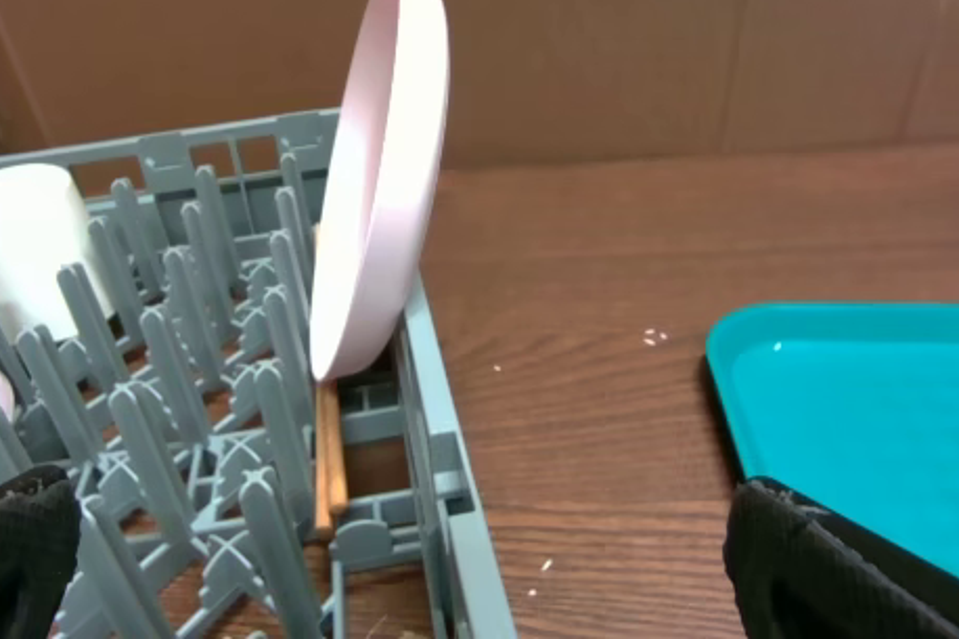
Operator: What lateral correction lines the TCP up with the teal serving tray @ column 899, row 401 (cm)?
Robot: 23.3 cm right
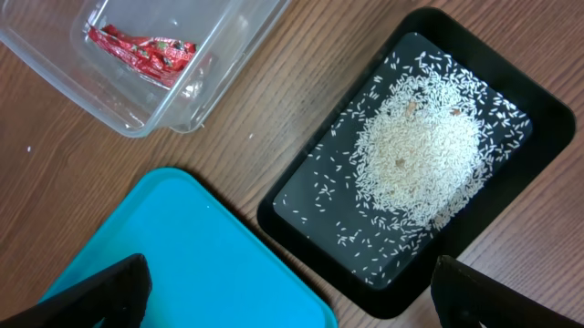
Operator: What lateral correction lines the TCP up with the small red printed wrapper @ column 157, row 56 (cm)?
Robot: 14.5 cm left
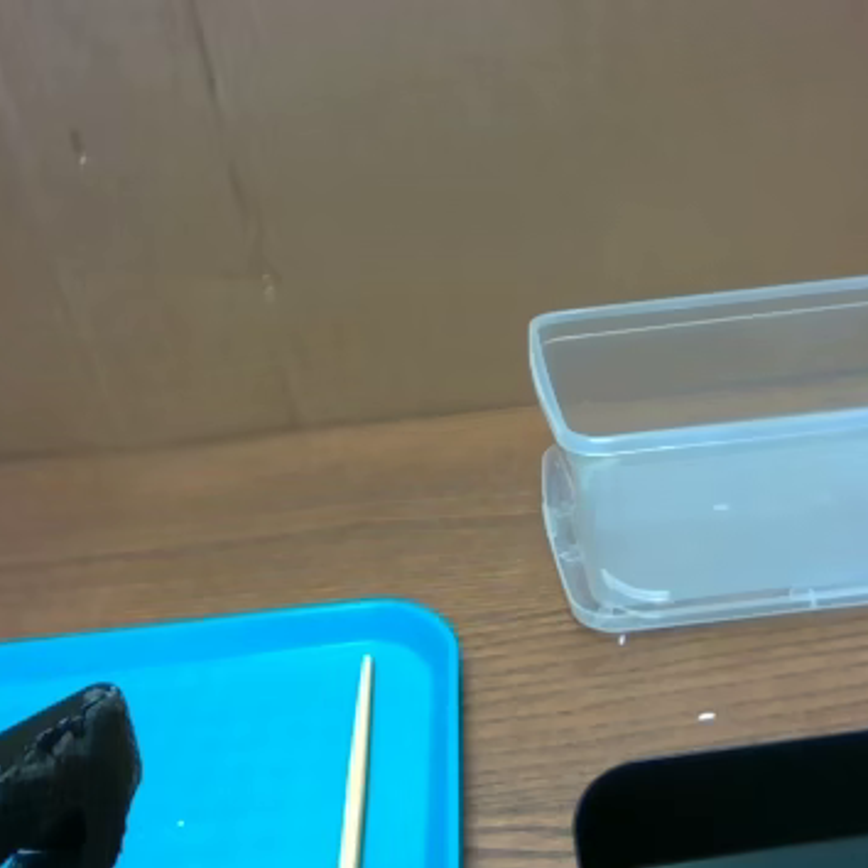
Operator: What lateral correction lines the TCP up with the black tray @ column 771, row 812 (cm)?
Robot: 8.7 cm right
